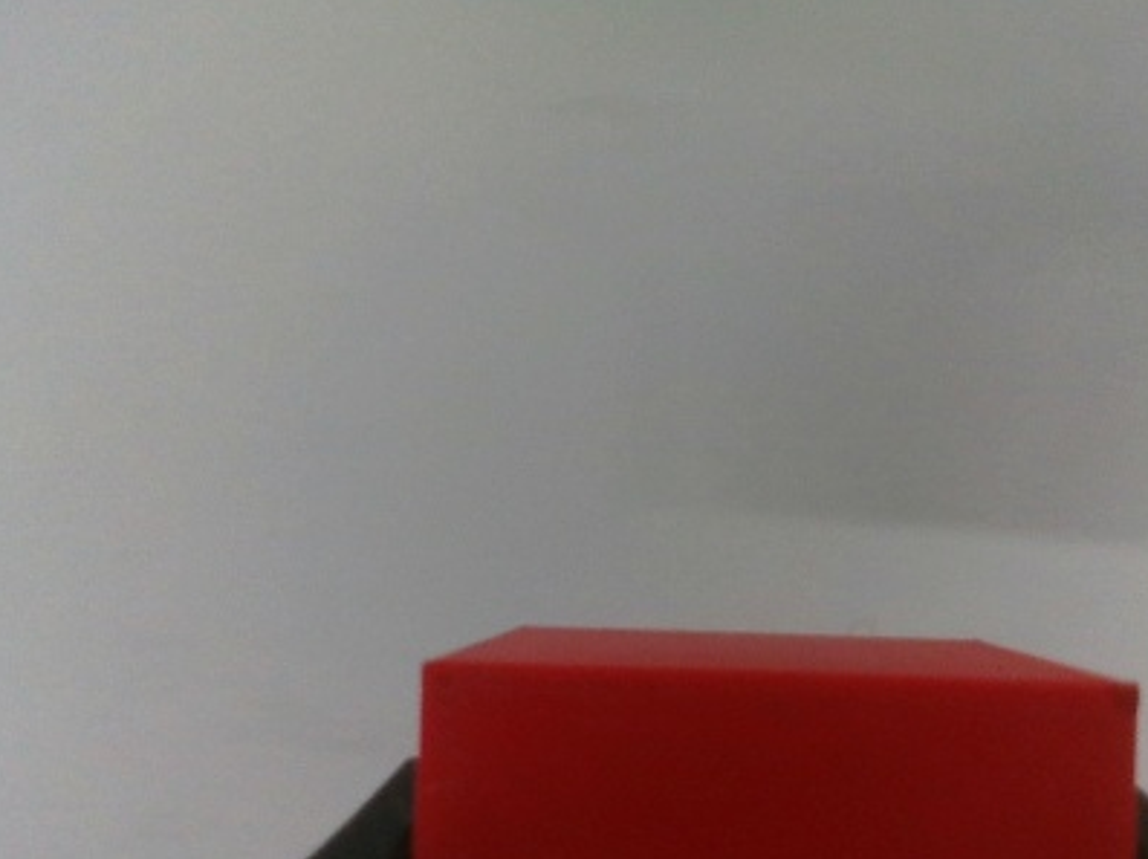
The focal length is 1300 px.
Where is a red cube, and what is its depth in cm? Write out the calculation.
Pixel: (770, 831)
Edge pixels: (414, 830), (1134, 830)
Size in the image = 1134 − 414 = 720 px
Real size ≈ 5.5 cm
Depth = focal length × real size ÷ size in the image = 1300 × 5.5 ÷ 720 = 9.9 cm
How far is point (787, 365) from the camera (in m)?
0.22
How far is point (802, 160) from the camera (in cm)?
22.2
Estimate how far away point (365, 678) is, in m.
0.21
